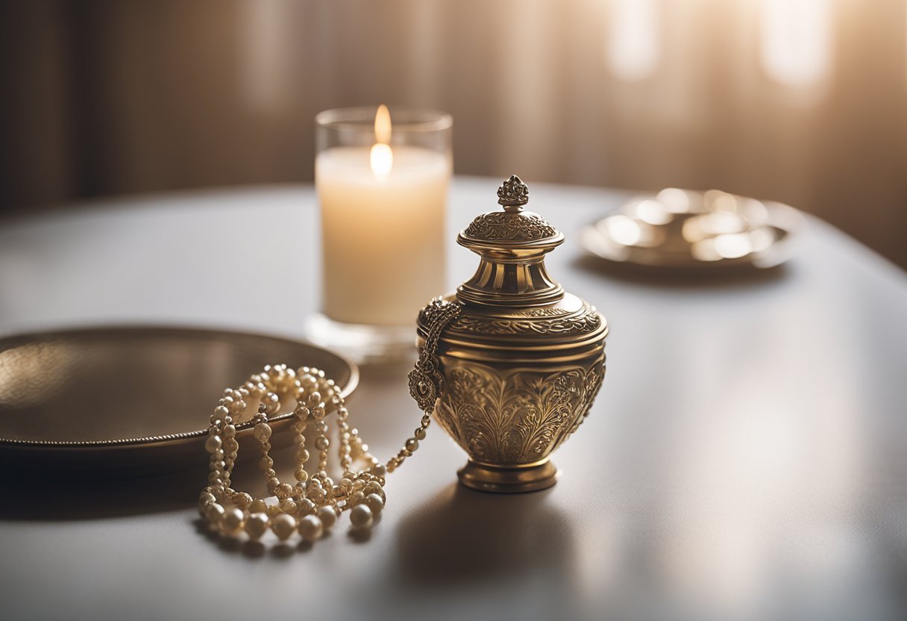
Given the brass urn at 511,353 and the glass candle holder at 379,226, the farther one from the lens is the glass candle holder.
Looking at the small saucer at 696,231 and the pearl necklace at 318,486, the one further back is the small saucer.
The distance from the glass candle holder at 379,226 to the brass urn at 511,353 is 24.0cm.
